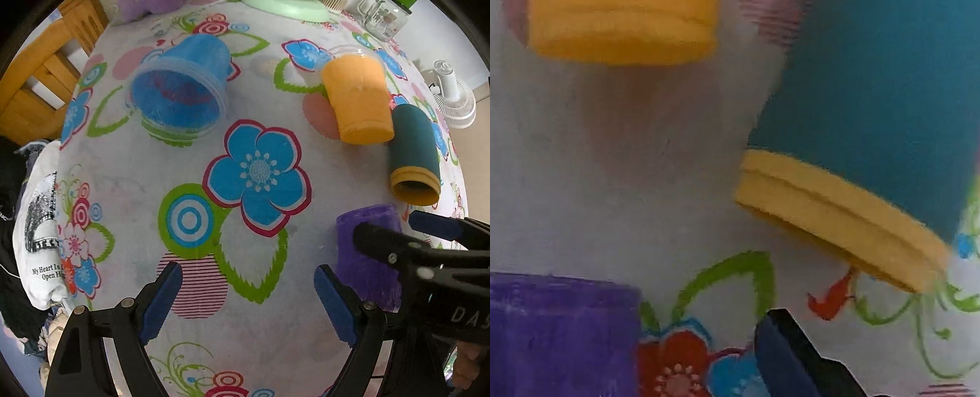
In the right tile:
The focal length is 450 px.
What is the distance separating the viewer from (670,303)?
15.0cm

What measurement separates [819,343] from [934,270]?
63 millimetres

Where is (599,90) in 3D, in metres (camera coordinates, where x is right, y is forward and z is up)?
(-0.045, 0.146, 0.037)

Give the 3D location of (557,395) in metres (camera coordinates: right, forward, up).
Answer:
(-0.040, 0.094, -0.048)

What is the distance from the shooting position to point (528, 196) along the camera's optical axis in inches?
5.65

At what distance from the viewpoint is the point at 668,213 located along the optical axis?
15.0 centimetres

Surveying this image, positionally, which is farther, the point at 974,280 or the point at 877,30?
the point at 974,280

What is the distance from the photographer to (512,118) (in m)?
0.142

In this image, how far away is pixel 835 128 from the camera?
10.2 centimetres

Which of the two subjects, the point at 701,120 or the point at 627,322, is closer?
the point at 627,322

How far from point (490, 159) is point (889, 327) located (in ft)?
0.525

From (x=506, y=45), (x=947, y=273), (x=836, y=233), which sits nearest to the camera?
(x=836, y=233)

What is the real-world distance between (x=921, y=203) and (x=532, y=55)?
0.437 feet

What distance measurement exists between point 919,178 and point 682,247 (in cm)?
8.2

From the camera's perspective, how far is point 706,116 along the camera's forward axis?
15.1 cm

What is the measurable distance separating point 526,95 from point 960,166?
0.139 metres

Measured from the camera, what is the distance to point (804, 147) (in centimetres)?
10.3

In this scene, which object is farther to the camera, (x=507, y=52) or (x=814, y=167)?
(x=507, y=52)

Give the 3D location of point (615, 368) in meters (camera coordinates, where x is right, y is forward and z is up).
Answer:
(-0.029, 0.108, -0.044)

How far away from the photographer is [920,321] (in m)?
0.163

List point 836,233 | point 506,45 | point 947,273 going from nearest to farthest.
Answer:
point 836,233, point 506,45, point 947,273

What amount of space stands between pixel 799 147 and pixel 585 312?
0.209 ft

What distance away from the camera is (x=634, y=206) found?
0.148 m
